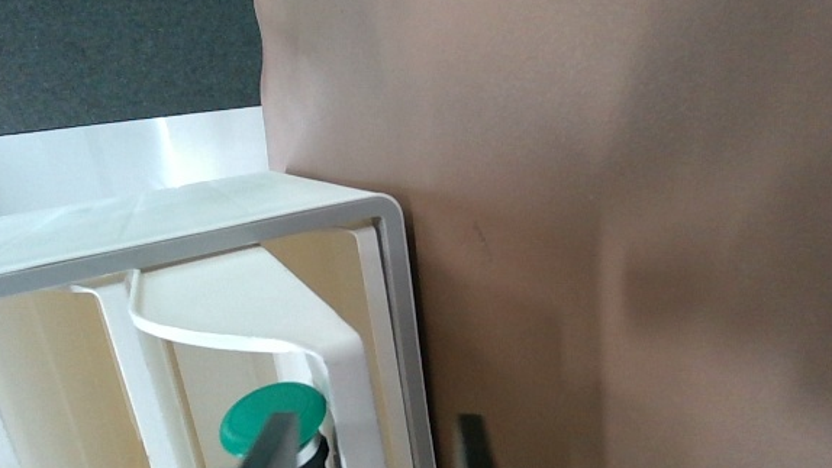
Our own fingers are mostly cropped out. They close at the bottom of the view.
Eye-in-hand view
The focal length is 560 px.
left or right of the jaws: the green button located at (245, 419)
Reply in plain English.
Left!
Please report the distance between the lens and the green button located at (245, 419). In cm, please. Reply in plain English.
Somewhere near 20.0 cm.
